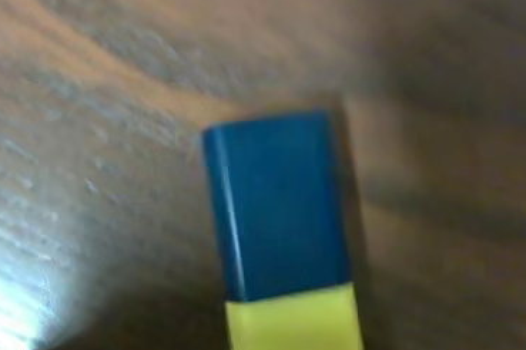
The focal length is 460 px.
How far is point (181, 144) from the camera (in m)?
0.10
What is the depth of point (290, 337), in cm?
8.5
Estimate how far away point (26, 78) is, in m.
0.10
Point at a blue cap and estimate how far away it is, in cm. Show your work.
Pixel: (281, 209)
Edges: (264, 120), (291, 291)
Size in pixels = √((291 - 264)² + (291 - 120)²) = 173 px
Actual size ≈ 3.2 cm
Depth = focal length × actual size / size in pixels = 460 × 3.2 / 173 = 8.5 cm
